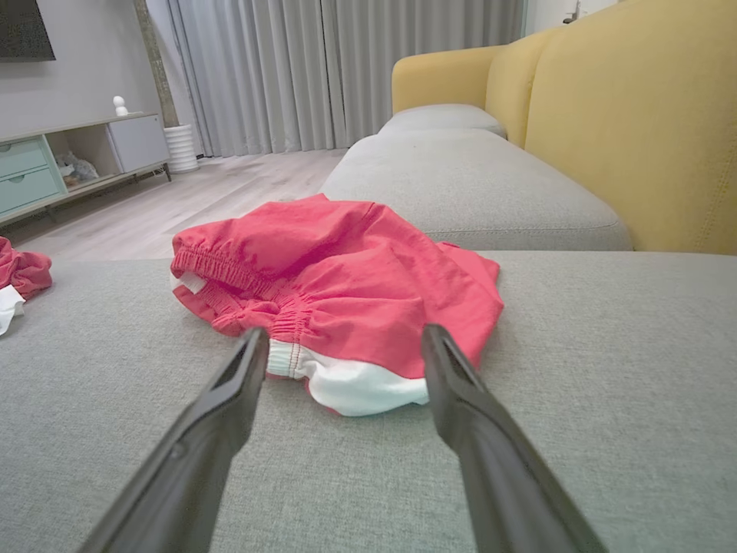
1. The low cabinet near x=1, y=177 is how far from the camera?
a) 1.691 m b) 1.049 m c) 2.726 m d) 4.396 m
a)
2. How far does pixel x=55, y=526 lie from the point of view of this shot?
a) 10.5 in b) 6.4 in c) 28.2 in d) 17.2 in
b)
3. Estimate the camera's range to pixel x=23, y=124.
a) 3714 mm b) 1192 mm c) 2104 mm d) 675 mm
c)
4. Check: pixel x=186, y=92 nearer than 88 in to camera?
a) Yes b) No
b)
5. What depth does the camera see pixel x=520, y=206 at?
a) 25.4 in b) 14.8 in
a)
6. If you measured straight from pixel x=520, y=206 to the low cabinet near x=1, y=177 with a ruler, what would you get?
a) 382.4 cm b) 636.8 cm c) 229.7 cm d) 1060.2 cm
c)
